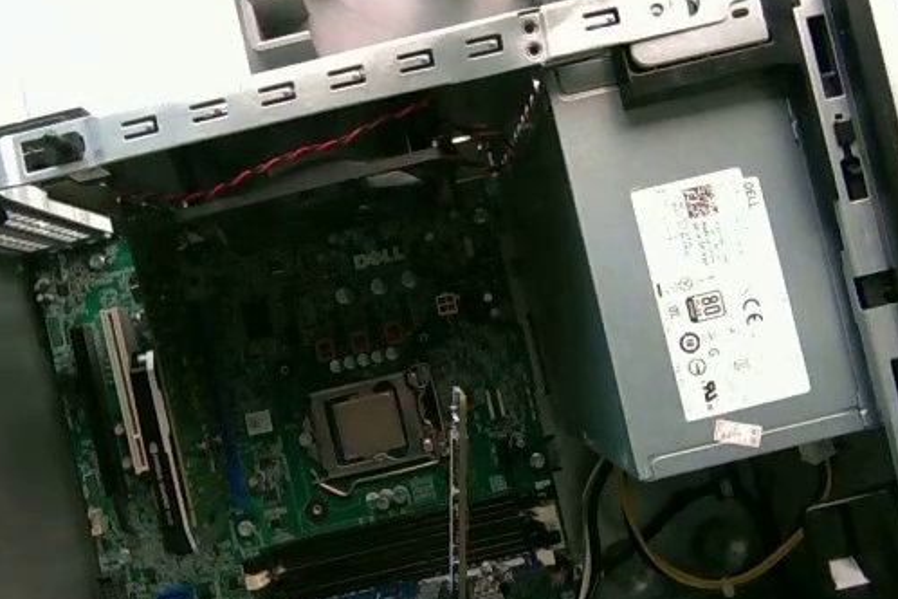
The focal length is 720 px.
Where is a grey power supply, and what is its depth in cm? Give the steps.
Pixel: (698, 349)
Edges: (650, 107), (721, 462)
Size in the image = √((721 - 650)² + (462 - 107)²) = 362 px
Actual size ≈ 11.9 cm
Depth = focal length · actual size / size in the image = 720 · 11.9 / 362 = 23.7 cm
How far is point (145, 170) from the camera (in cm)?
23.5
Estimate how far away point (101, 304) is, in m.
0.378
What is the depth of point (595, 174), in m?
0.234
